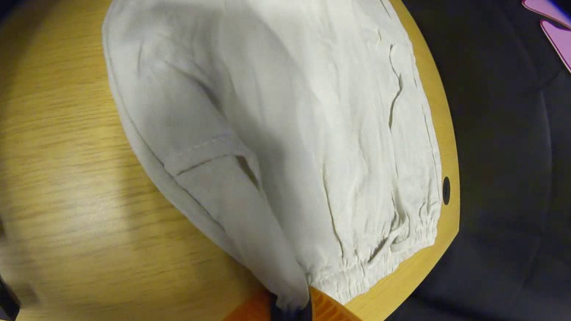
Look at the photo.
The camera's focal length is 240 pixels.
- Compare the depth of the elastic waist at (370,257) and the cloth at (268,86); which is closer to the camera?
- Looks like the cloth.
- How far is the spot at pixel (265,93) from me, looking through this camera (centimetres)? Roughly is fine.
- It's 13 centimetres away.
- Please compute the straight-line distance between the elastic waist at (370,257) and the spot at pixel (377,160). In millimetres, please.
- Just about 89 millimetres.
